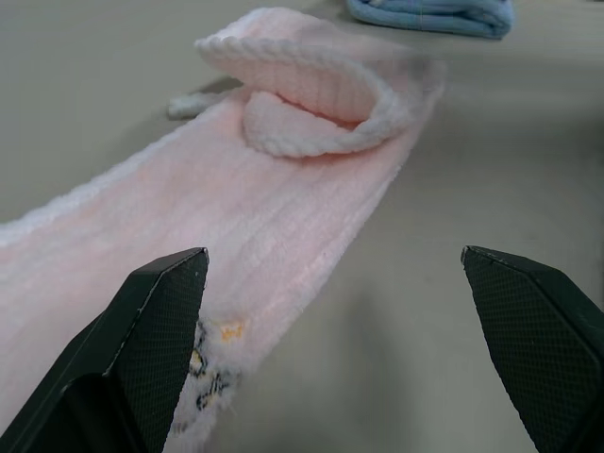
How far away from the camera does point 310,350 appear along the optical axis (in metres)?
0.128

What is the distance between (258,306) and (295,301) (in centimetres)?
1.4

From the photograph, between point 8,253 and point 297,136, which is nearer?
point 8,253

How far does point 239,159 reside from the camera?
0.199 metres

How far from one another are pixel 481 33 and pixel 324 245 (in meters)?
0.340

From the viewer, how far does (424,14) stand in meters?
0.376

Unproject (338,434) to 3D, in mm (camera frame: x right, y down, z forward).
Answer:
(11, 61, 110)

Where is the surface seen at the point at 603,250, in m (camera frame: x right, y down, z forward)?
(0.137, 0.010, 0.167)

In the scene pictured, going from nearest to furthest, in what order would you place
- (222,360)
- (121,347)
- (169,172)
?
(121,347) → (222,360) → (169,172)

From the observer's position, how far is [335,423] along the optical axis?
112 millimetres

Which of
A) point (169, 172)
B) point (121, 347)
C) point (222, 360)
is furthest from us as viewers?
point (169, 172)

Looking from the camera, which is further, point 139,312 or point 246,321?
point 246,321

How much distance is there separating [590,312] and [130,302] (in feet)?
0.268

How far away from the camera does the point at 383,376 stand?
12.3 centimetres

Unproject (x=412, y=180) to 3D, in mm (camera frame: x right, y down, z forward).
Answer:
(58, -25, 195)

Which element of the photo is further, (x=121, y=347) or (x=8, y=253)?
(x=8, y=253)

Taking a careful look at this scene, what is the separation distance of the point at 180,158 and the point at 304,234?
83 millimetres

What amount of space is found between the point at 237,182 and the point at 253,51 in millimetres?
76

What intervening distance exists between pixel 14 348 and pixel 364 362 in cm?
11.3

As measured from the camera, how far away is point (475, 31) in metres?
0.370

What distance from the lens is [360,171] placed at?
0.196 metres

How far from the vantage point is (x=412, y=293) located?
0.477ft

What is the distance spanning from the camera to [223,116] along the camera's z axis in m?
0.223
